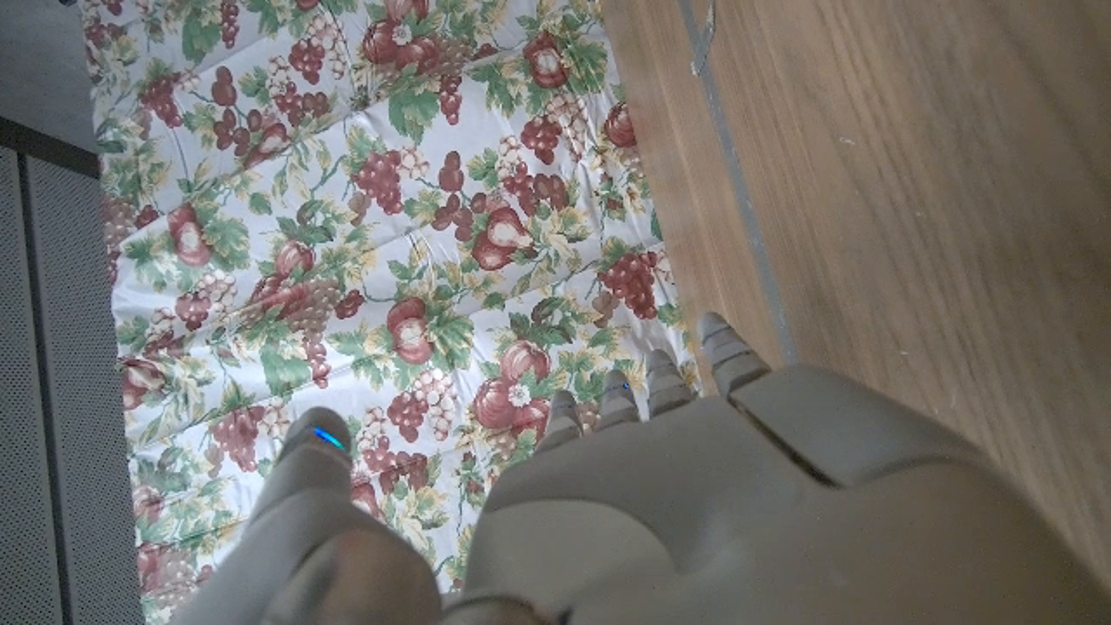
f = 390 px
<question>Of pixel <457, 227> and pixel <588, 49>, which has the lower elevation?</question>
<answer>pixel <588, 49></answer>
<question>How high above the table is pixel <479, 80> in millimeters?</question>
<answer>199</answer>
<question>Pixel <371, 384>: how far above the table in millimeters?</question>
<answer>454</answer>
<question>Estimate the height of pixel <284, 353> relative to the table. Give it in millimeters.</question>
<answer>572</answer>
